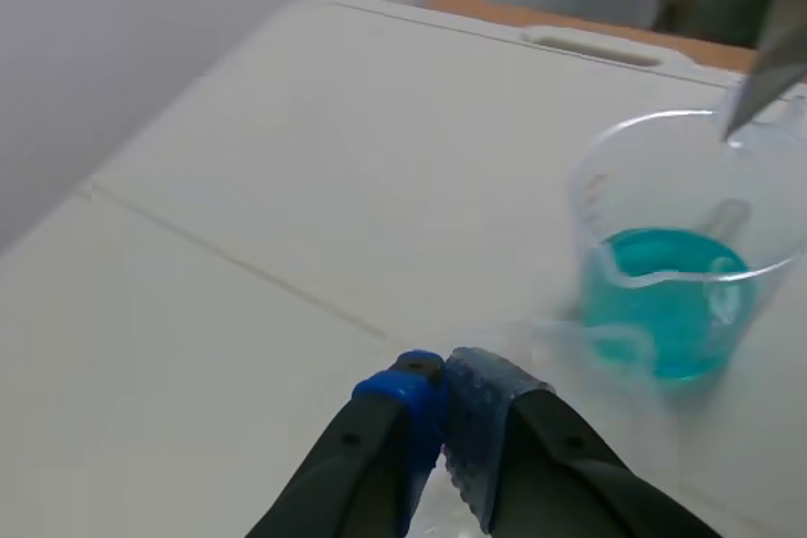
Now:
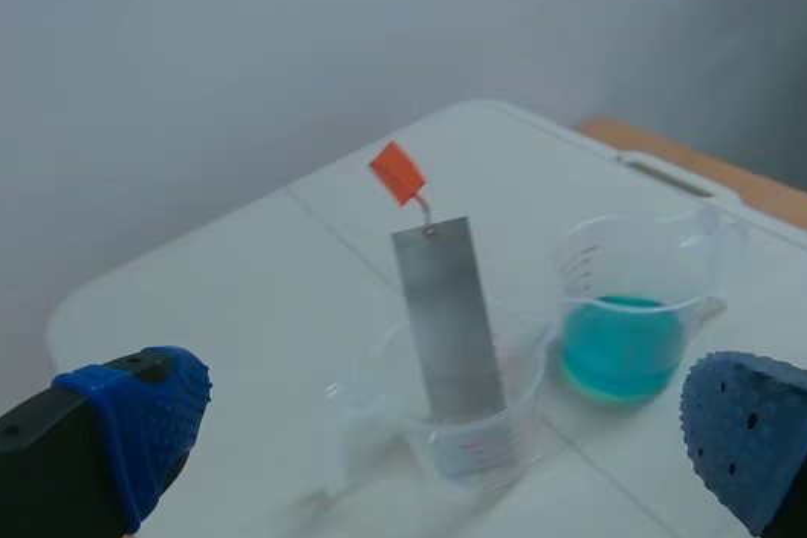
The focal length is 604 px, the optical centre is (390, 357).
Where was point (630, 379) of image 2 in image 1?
[711, 352]
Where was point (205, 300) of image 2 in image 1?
[42, 395]
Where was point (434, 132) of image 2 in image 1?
[275, 59]
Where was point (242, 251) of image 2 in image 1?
[70, 302]
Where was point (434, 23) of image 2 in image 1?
out of view
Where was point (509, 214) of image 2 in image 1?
[423, 149]
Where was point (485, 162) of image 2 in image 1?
[360, 85]
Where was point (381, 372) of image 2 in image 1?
hidden
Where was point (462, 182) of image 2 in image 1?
[341, 120]
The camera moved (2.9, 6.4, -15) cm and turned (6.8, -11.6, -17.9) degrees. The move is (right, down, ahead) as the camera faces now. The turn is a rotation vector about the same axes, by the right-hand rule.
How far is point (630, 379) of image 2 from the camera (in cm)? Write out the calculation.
In image 1: (711, 352)
Lens distortion: small
Without the rotation = (711, 352) rotated by (-6.8, 11.6, 17.9) degrees = (866, 564)
Shift in x = 866 - 630 = 236 px
Pixels from centre = 866 - 390 = 476 px
Depth = (focal length * move right - pixels from centre * move ahead) / shift = (604 * 2.9 - 476 * (-15)) / 236 = (1751.6 - (-7140)) / 236 = 8891.6 / 236 = 37.7 cm
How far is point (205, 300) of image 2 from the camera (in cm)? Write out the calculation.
In image 1: (42, 395)
Lens distortion: small
Without the rotation = (42, 395) rotated by (-6.8, 11.6, 17.9) degrees = (181, 378)
Shift in y = 378 - 300 = 78 px
Pixels from centre = 378 - 357 = 21 px
Depth = (focal length * move down - pixels from centre * move ahead) / shift = (604 * 6.4 - 21 * (-15)) / 78 = (3865.6 - (-315)) / 78 = 4180.6 / 78 = 53.6 cm
